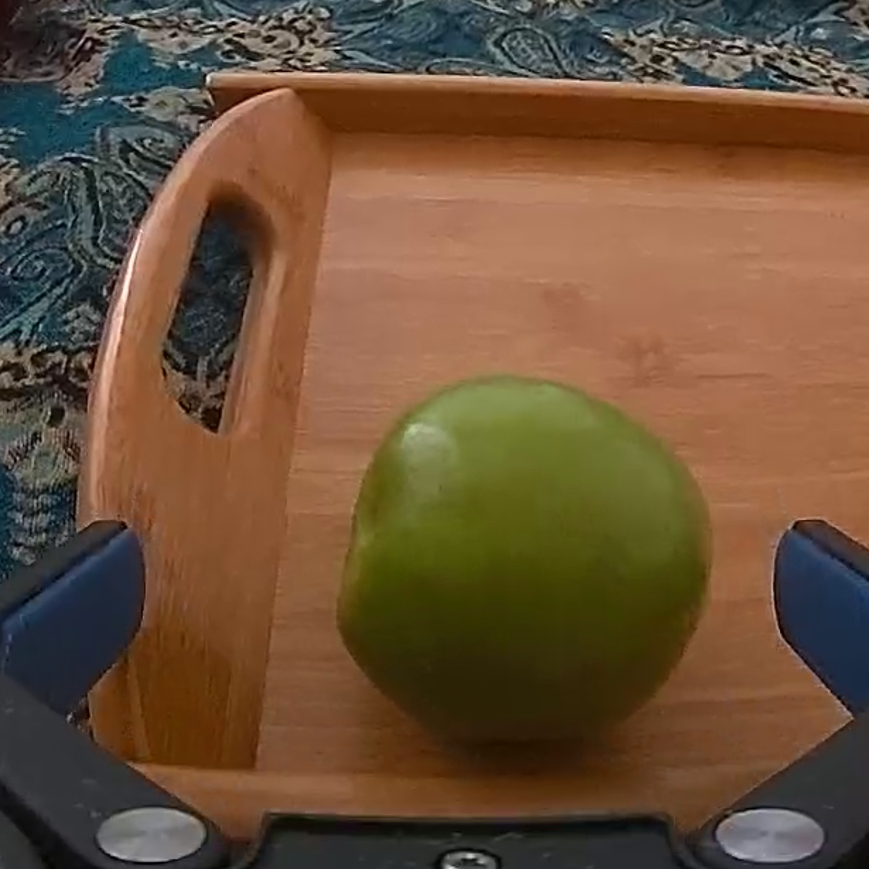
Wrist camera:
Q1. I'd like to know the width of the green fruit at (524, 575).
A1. roughly 5.1 centimetres

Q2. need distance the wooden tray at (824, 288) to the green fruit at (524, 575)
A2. roughly 18.1 centimetres

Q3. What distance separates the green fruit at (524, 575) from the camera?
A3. roughly 13.3 centimetres

